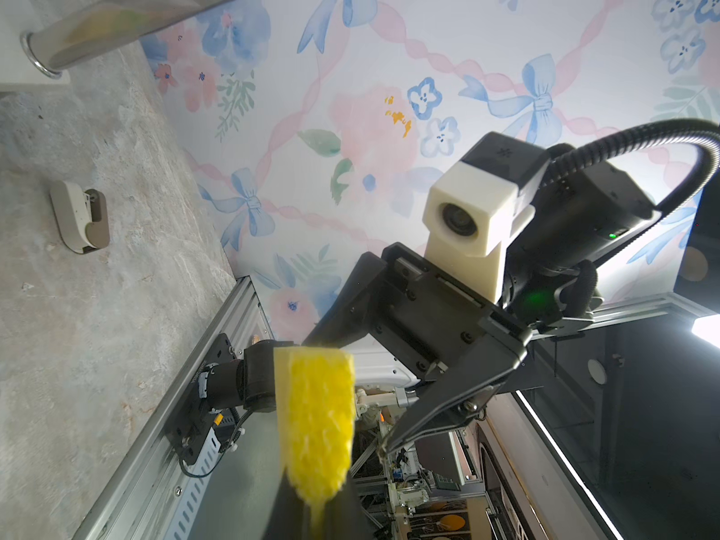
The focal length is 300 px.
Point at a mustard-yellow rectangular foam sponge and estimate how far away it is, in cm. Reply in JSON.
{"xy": [314, 374], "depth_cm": 7.4}
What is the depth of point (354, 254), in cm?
69.0
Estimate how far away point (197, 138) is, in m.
0.627
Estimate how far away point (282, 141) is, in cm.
61.4
